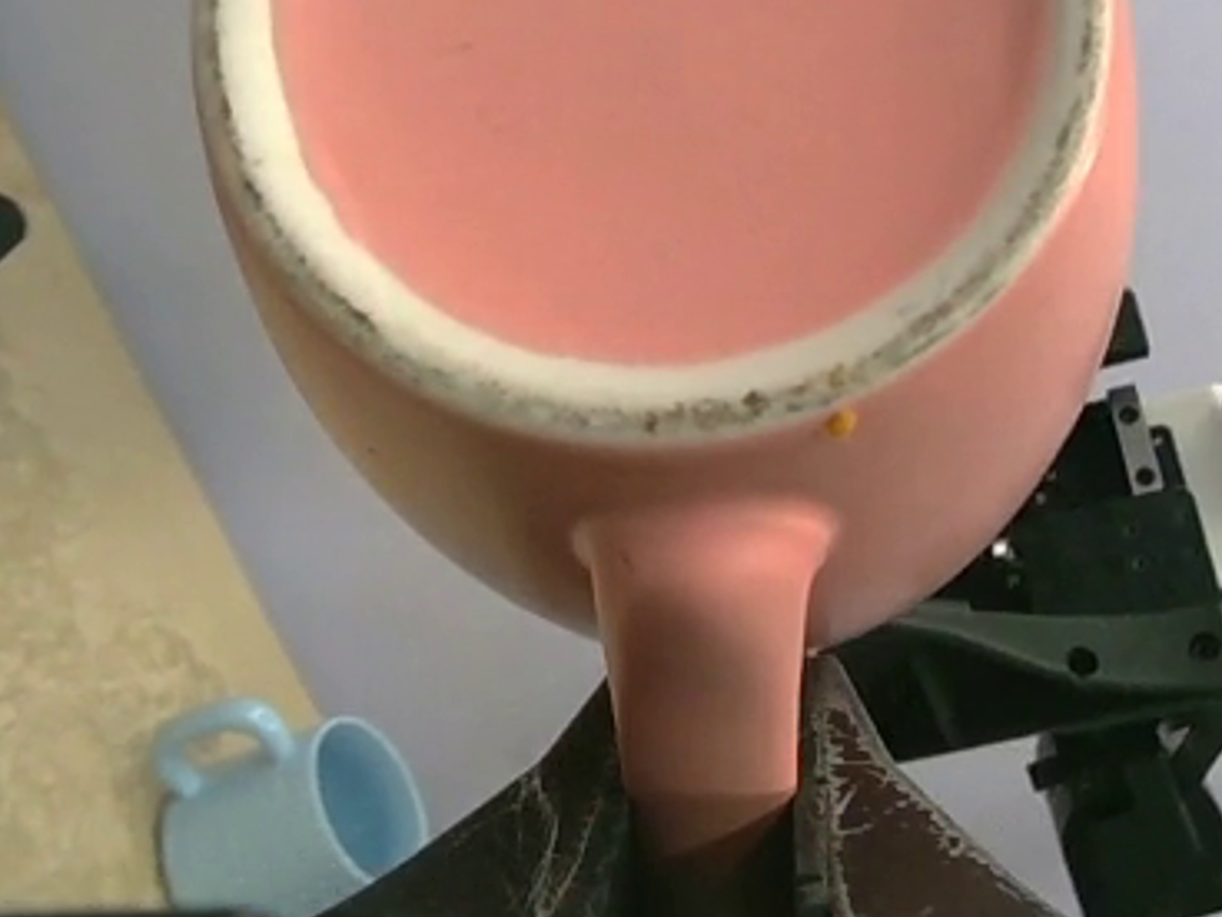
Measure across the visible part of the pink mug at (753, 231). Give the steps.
Real size ~ 5.9 cm
Endpoints: (361, 469), (1123, 9)
Size in the image = sqrt((1123 - 361)**2 + (469 - 9)**2) = 890 px
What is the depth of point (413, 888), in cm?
8.1
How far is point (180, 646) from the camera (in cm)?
69.2
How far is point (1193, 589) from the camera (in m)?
0.349
